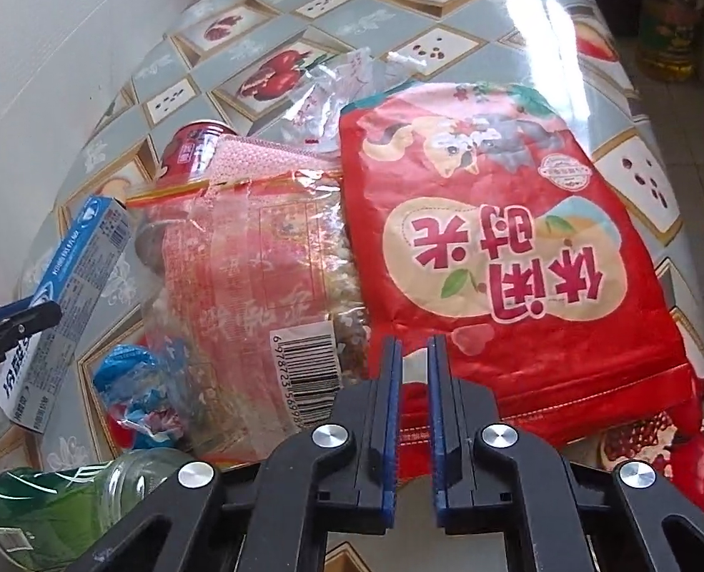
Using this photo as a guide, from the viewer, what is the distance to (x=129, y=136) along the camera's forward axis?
1.387ft

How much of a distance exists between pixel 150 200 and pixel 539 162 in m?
0.190

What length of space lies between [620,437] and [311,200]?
0.164 m

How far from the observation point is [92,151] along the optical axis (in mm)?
433

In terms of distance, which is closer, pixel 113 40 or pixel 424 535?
pixel 424 535

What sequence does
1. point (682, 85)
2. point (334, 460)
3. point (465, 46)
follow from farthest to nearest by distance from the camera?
point (682, 85), point (465, 46), point (334, 460)

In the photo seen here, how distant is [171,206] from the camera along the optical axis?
20.0cm

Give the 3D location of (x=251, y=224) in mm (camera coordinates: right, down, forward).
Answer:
(-42, -25, 179)

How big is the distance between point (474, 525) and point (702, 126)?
1.008 meters

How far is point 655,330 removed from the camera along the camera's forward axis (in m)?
0.143

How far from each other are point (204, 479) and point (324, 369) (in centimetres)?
9.5

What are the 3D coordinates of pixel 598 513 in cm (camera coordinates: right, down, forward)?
(4.1, 4.2, 6.2)

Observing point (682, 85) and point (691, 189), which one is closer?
point (691, 189)

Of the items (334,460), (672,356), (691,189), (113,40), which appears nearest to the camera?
(334,460)

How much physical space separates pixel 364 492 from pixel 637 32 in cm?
120.7

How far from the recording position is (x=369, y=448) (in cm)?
8.2

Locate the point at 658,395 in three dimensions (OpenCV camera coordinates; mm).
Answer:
(120, 48, 142)

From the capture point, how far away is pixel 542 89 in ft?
0.836

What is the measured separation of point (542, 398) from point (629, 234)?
81 mm

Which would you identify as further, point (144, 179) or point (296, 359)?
point (144, 179)

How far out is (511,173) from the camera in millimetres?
179

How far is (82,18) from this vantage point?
17.14 inches

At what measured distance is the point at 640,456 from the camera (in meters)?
0.141
